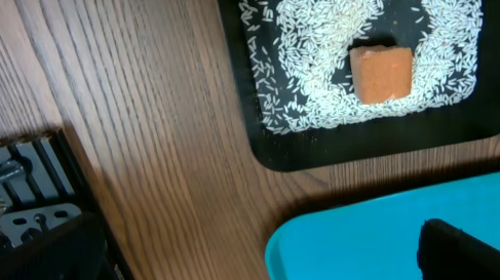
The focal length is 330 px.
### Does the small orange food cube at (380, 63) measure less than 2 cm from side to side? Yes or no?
No

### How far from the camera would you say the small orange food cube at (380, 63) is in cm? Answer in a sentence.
In this image, the depth of the small orange food cube at (380, 63) is roughly 22.1 cm.

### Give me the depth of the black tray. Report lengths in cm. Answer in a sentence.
The distance from the camera to the black tray is 26.2 cm.

